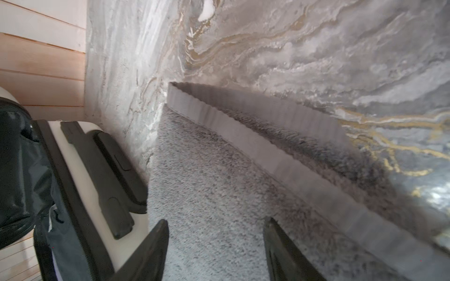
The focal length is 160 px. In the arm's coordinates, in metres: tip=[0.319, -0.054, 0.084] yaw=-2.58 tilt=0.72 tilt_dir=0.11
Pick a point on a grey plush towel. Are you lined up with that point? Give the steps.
Grey plush towel: pixel (242, 174)
Spot straight below the gripper: (236, 204)
Error right in the picture ≈ 0.003 m
Error up in the picture ≈ 0.022 m
Picture right, in the arm's axes = (cos(yaw), sin(yaw)) = (cos(-2.58), sin(-2.58)) = (-0.846, -0.533)
Picture up, in the arm's axes = (-sin(yaw), cos(yaw)) = (0.533, -0.846)
Move = error right * picture right + error up * picture up = 0.003 * (-0.846, -0.533) + 0.022 * (0.533, -0.846) = (0.009, -0.020) m
Target = tip + move = (0.319, -0.054) + (0.009, -0.020) = (0.328, -0.074) m
Length of the move = sqrt(0.009^2 + (-0.020)^2) = 0.022 m
Lined up (within 0.02 m)? 0.022 >= 0.02, so no
